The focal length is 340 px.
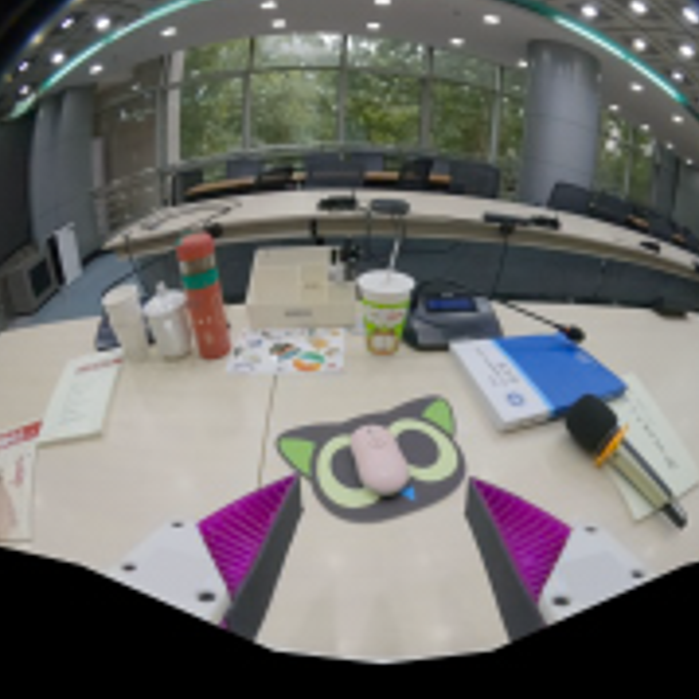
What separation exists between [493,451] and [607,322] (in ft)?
2.086

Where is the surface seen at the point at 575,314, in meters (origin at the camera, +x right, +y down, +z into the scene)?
(0.601, -0.098, 0.766)

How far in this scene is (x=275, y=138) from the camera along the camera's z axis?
441.4cm

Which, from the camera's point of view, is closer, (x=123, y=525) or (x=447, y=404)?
(x=123, y=525)

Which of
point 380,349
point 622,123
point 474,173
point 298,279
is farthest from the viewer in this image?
point 622,123

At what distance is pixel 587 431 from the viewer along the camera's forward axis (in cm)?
37.0

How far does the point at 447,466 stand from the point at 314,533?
183 mm

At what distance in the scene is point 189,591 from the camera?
65mm

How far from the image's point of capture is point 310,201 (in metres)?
1.926

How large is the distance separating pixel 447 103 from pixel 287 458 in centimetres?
583.3

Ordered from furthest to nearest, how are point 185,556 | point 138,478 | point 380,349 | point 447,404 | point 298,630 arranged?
point 380,349
point 447,404
point 138,478
point 298,630
point 185,556

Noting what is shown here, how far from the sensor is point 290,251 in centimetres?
72.0

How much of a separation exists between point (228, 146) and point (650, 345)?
5502 mm

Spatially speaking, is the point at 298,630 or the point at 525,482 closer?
the point at 298,630

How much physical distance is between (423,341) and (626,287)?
9.487ft

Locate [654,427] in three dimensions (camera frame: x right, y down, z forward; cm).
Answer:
(51.6, 13.4, 39.4)

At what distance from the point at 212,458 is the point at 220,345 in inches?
9.25

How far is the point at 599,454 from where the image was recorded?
0.361 m

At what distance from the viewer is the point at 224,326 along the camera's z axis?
586 mm

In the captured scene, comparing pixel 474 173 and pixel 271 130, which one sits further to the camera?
pixel 271 130

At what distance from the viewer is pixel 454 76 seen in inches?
155.20

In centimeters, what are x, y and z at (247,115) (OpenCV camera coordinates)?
(-163.2, -351.7, 408.2)

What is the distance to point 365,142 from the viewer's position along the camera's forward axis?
4623mm
